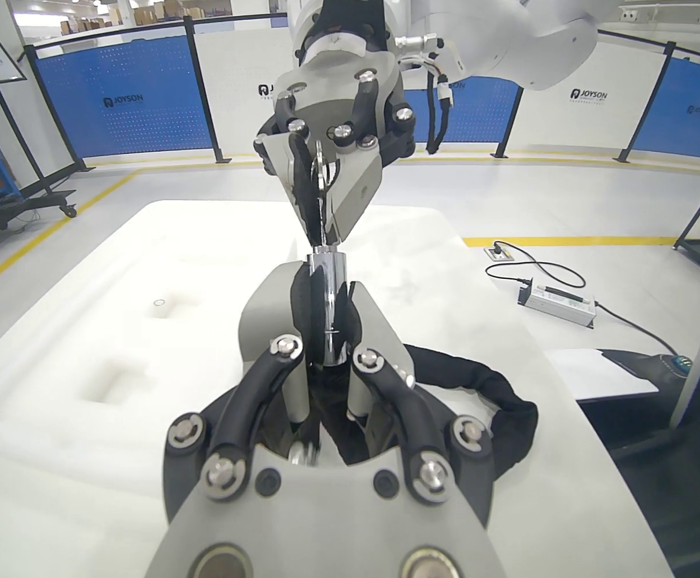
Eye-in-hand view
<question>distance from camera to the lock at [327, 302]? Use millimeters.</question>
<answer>Maybe 121mm.</answer>
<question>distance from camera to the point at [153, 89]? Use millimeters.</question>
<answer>Maybe 2329mm.</answer>
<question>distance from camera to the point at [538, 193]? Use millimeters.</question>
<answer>Maybe 2299mm.</answer>
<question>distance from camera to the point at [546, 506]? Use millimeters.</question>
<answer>Maybe 191mm.</answer>
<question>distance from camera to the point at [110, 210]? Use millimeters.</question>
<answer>Maybe 1903mm.</answer>
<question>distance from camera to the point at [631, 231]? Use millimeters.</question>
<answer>Maybe 1867mm.</answer>
